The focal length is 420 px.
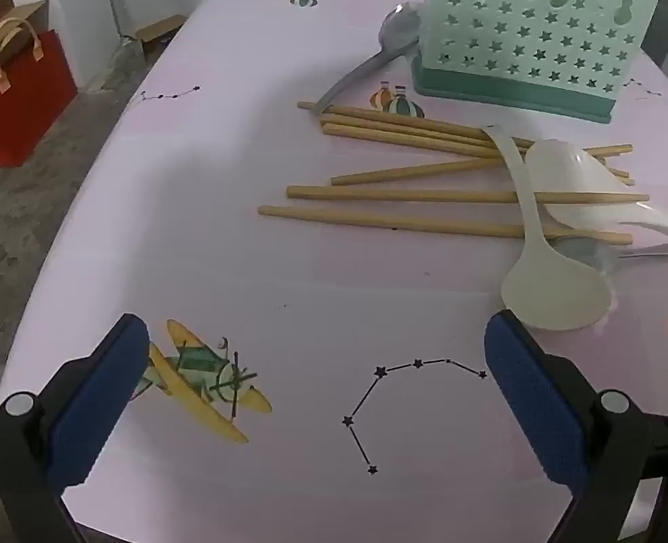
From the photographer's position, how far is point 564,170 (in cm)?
23.6

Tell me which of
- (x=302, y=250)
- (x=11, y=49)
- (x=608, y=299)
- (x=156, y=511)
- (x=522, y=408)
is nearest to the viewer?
(x=522, y=408)

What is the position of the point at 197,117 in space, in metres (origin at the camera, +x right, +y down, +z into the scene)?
(-0.098, -0.108, 0.273)

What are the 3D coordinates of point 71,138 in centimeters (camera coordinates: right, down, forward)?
(-72.3, -33.9, 94.0)

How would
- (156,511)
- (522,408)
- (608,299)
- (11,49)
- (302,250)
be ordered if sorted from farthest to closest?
(11,49) > (302,250) > (608,299) > (156,511) > (522,408)

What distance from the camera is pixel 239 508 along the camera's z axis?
0.496 feet

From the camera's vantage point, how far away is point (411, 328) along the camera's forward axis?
0.198 meters

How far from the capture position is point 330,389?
181 mm

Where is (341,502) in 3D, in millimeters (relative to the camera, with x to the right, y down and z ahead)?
(4, 97, 155)

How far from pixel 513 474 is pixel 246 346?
0.137m

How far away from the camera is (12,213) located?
80.5cm

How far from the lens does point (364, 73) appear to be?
308mm

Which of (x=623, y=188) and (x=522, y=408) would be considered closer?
(x=522, y=408)

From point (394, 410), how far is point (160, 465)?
0.105 m

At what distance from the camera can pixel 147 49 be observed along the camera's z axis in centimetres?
111.4

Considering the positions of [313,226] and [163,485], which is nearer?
[163,485]

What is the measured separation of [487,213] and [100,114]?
114.7 cm

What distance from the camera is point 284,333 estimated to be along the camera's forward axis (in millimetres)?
195

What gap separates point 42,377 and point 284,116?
8.96 inches

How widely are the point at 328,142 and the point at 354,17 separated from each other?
201 millimetres

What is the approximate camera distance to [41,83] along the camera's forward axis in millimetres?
871

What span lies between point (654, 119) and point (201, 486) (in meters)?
0.461

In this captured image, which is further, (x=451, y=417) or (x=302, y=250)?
(x=302, y=250)
